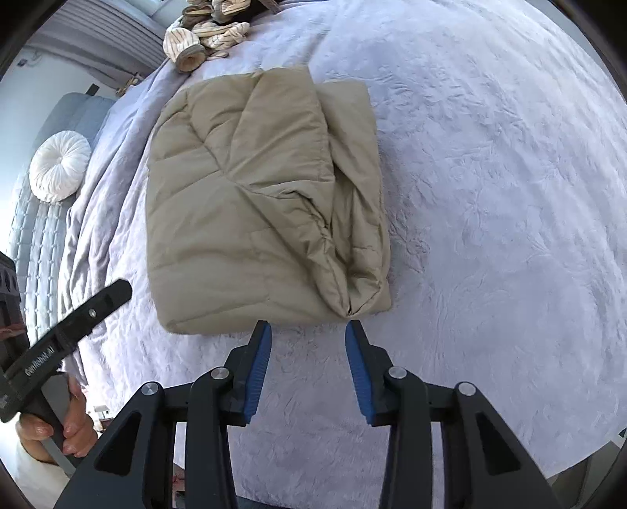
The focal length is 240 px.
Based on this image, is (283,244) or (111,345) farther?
(111,345)

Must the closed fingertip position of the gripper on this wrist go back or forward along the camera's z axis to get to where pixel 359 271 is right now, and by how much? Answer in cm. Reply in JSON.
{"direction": "forward", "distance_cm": 4.2}

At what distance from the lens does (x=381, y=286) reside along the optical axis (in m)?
0.165

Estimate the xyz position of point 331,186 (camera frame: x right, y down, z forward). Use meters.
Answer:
(0.020, -0.065, 0.187)

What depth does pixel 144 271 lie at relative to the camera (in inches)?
13.89

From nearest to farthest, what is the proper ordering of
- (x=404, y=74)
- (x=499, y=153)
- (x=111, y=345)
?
(x=499, y=153) < (x=404, y=74) < (x=111, y=345)

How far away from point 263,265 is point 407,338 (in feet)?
0.471

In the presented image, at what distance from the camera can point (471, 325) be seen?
17.8 cm

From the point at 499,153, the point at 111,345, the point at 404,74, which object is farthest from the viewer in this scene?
the point at 111,345

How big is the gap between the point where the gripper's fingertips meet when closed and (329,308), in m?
0.041

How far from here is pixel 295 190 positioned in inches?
6.89

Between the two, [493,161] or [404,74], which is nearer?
[493,161]

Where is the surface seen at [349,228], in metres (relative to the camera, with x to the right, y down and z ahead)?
(0.032, -0.029, 0.177)

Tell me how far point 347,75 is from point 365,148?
210 millimetres

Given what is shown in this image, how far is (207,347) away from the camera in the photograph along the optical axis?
0.281 metres

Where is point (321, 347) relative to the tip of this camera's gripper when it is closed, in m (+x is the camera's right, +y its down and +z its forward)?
(0.014, 0.045, 0.106)

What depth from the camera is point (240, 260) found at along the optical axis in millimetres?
207

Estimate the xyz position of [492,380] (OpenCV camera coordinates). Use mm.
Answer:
(173, 105, 156)

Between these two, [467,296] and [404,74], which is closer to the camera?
[467,296]

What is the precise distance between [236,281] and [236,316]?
31 millimetres

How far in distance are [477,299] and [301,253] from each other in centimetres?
16.7

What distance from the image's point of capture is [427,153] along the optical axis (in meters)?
0.221

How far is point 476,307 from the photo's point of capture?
17.9 centimetres

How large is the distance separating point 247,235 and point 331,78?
288 mm

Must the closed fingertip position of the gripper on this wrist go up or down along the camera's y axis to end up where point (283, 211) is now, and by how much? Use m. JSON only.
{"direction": "up", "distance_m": 0.078}

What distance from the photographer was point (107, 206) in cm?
49.2

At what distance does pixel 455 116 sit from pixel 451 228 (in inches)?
6.07
